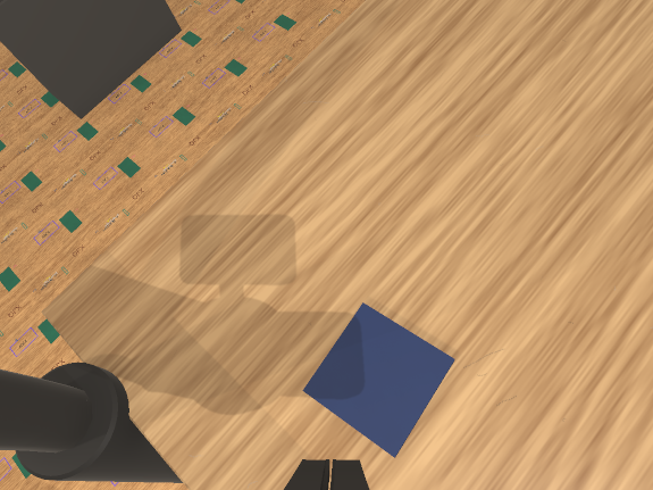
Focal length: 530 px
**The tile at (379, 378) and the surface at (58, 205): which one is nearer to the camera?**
tile at (379, 378)

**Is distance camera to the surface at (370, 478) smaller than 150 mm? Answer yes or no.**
No

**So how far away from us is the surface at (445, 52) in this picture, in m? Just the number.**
0.528

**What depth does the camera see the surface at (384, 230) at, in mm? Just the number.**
459

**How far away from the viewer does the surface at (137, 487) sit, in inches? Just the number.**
49.9

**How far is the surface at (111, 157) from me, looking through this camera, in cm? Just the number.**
171.4

